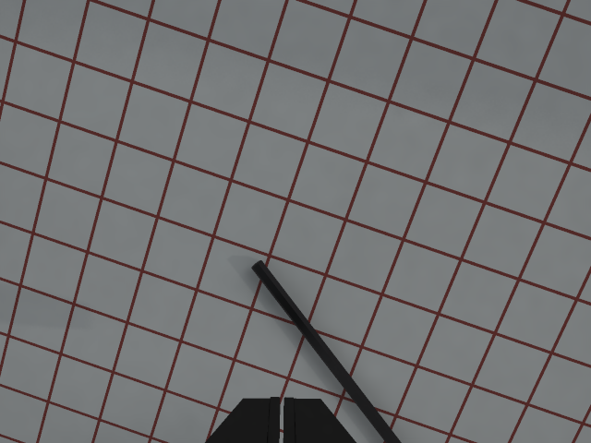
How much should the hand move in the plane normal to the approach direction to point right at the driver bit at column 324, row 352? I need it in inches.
0.5 in right, 0.2 in up.
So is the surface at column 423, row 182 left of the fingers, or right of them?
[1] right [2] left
[1] right
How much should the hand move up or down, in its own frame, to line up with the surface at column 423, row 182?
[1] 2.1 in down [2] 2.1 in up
[2] 2.1 in up
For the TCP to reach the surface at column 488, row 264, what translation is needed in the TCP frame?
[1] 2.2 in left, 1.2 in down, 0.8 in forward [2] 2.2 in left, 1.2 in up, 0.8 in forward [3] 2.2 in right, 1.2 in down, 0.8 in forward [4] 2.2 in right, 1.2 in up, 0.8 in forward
[4] 2.2 in right, 1.2 in up, 0.8 in forward
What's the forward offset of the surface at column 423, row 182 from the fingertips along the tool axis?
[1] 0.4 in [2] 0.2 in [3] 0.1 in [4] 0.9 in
[4] 0.9 in
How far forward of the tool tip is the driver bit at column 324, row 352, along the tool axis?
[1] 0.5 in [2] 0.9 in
[2] 0.9 in
